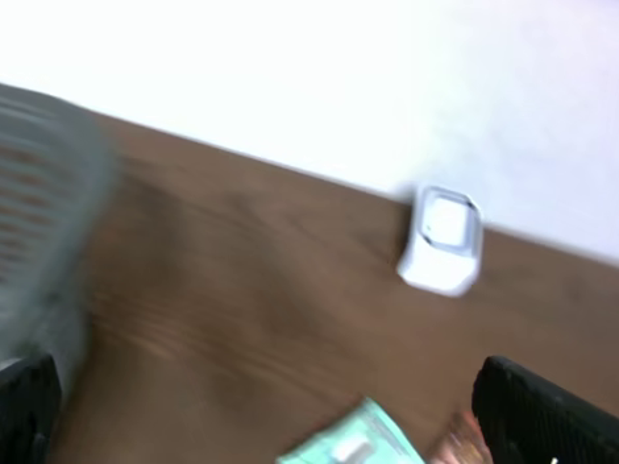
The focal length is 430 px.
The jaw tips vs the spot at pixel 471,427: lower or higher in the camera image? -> higher
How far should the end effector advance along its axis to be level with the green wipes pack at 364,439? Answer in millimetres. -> 218 millimetres
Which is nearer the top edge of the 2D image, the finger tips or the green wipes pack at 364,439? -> the finger tips
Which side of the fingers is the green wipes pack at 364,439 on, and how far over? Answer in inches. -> right 4.0 inches
